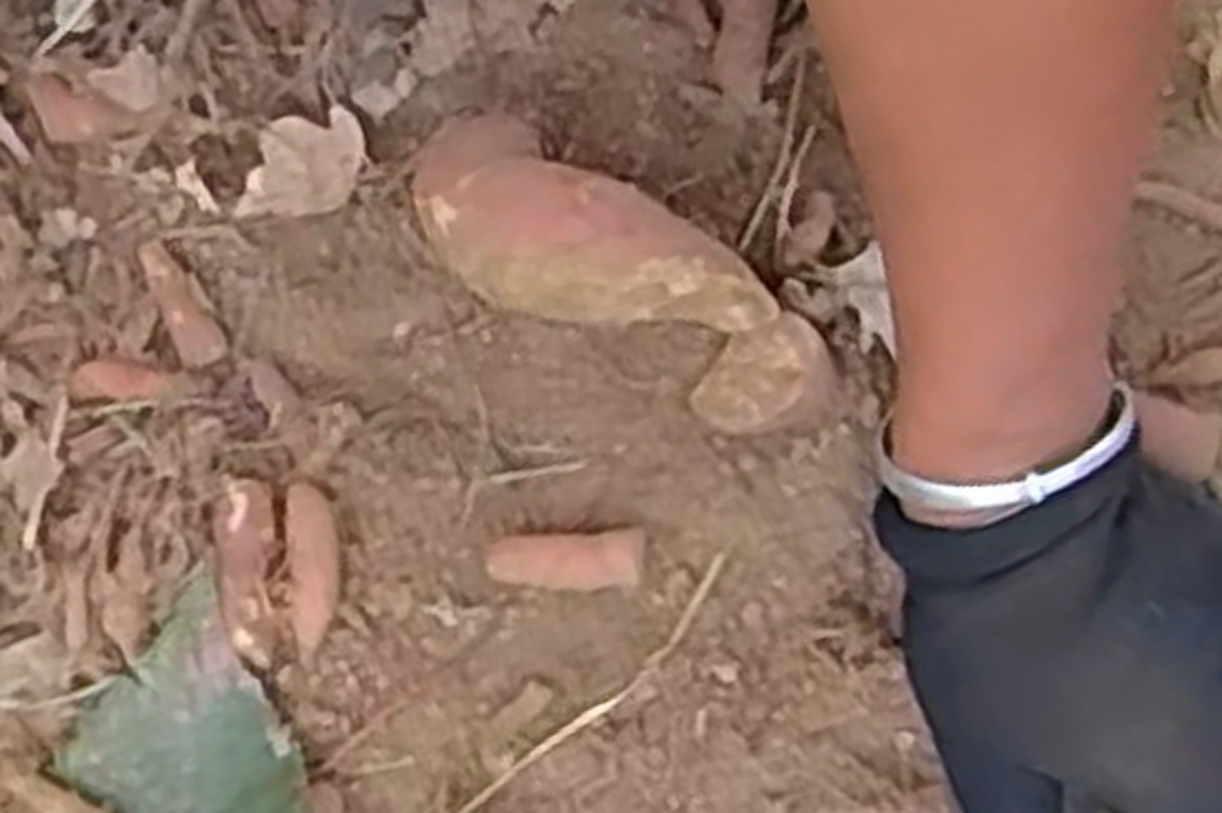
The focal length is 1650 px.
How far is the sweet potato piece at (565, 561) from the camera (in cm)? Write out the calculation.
Endpoints: (485, 567), (644, 559)
Physical size ~ 4.1 cm
Size in the image = sqrt((644 - 485)**2 + (567 - 559)**2) = 159 px
Distance from the camera = focal length * physical size / size in the image = 1650 * 4.1 / 159 = 42.5 cm
